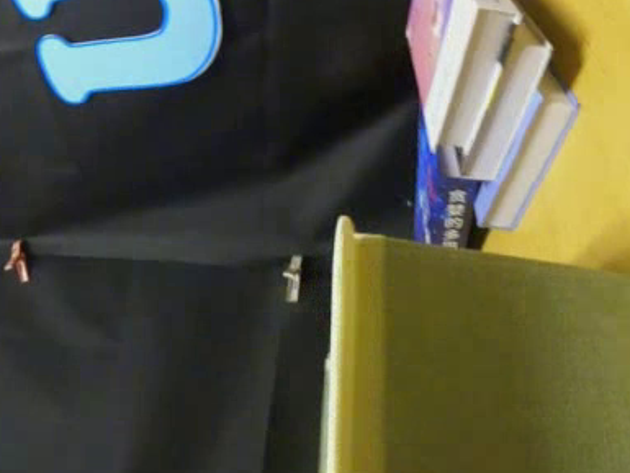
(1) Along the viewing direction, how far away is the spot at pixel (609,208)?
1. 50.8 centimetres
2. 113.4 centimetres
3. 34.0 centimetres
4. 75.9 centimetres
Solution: 3
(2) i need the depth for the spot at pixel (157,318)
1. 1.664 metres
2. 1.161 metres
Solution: 2
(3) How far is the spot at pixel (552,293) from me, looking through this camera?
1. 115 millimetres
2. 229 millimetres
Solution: 2
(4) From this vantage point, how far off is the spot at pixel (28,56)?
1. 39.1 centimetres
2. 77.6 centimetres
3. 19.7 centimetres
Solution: 2
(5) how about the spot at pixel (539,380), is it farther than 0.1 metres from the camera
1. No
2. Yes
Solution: 2
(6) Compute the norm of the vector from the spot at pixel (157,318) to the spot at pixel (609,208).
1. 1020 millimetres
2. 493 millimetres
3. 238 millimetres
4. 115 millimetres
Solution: 1
